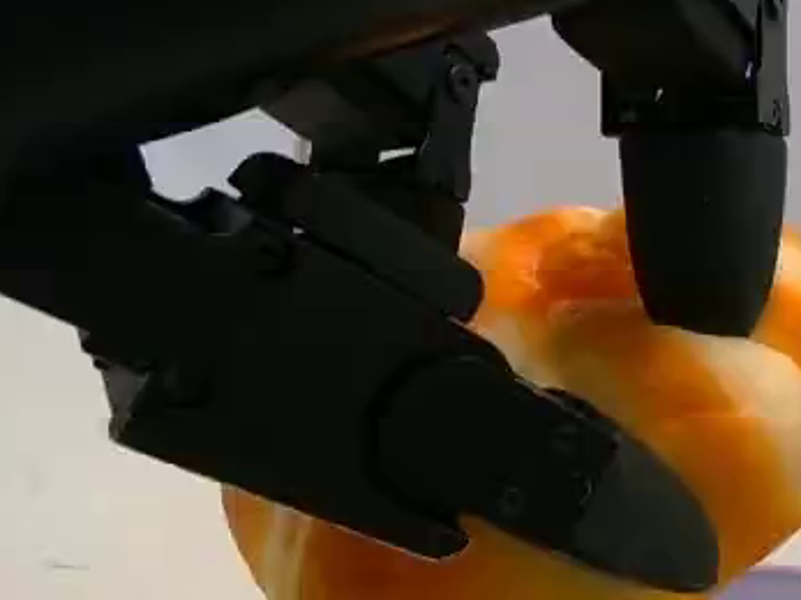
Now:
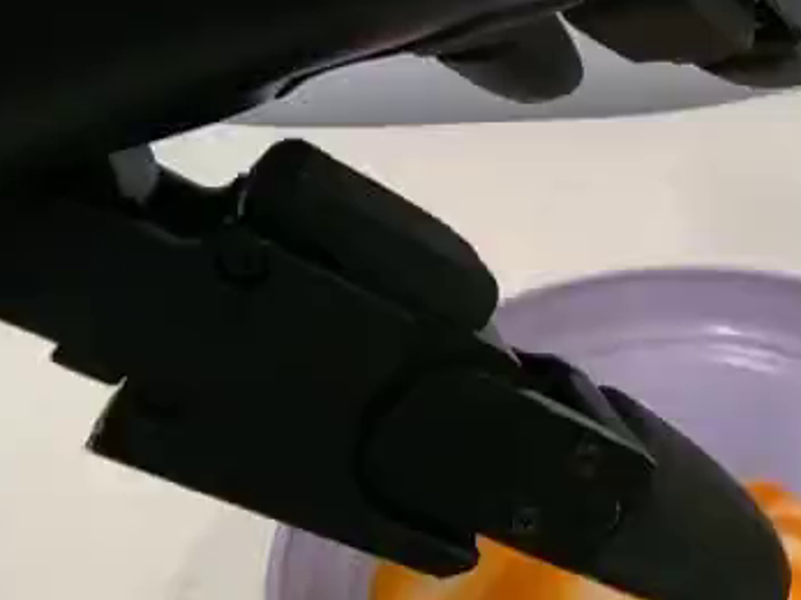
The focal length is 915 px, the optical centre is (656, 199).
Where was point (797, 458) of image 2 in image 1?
out of view
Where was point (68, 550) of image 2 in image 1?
out of view
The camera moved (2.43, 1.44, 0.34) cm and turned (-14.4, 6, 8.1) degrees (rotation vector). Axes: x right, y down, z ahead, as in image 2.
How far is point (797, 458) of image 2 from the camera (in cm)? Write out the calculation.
In image 1: out of view, so can't triangulate
Depth by eye: about 27.0 cm
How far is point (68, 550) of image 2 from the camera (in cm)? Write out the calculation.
In image 1: out of view, so can't triangulate
Depth by eye: about 24.5 cm
